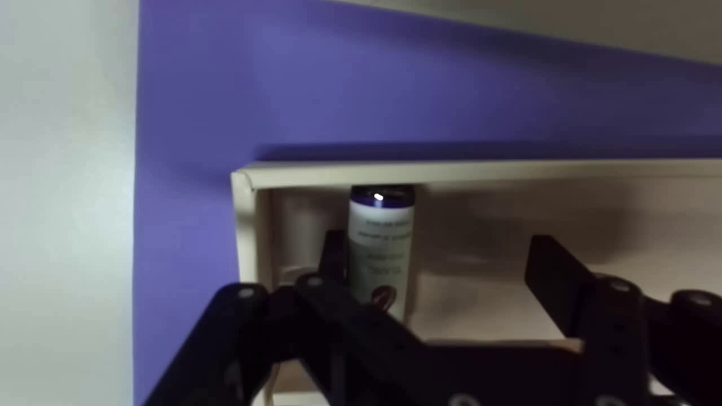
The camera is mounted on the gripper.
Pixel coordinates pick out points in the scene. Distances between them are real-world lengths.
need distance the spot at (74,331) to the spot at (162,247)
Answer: ~5.7 cm
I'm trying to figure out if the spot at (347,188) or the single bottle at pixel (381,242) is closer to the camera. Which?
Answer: the single bottle at pixel (381,242)
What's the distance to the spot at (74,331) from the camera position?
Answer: ~18.0 cm
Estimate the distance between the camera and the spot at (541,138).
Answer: ~16.5 cm
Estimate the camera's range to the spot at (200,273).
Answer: ~17.5 cm
